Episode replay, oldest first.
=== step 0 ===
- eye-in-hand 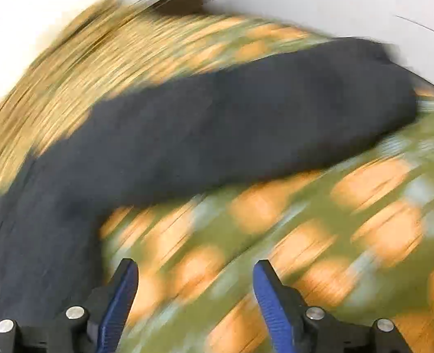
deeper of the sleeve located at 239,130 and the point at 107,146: The point at 107,146.
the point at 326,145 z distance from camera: 17.9 centimeters.
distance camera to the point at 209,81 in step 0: 26.3 centimeters.
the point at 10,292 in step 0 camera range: 24.9 centimeters.
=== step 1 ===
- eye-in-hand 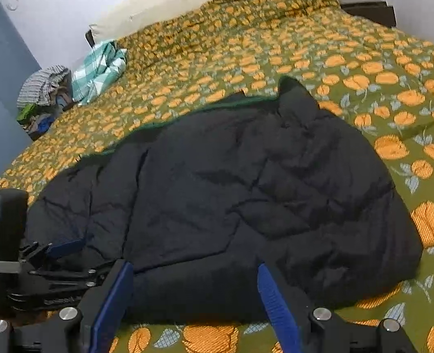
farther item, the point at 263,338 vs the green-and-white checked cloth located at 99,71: The green-and-white checked cloth located at 99,71.
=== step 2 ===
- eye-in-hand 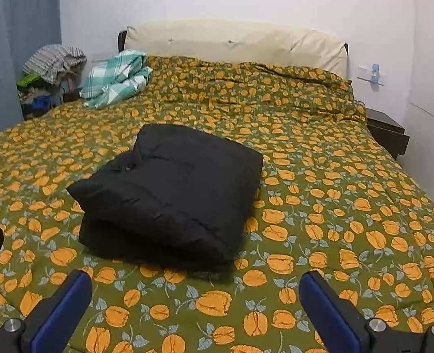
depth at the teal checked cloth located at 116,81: 139.5 centimeters.
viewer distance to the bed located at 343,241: 46.4 centimeters.
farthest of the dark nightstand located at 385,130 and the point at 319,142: The dark nightstand located at 385,130.
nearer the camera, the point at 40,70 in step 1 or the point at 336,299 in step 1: The point at 336,299 in step 1.
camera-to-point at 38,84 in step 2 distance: 164.3 centimeters.
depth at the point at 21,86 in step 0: 111.8 centimeters.
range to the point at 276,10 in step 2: 143.2 centimeters.
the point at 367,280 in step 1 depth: 14.5 centimeters.
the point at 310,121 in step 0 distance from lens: 19.1 centimeters.
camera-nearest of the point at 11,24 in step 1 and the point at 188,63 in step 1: The point at 188,63 in step 1.
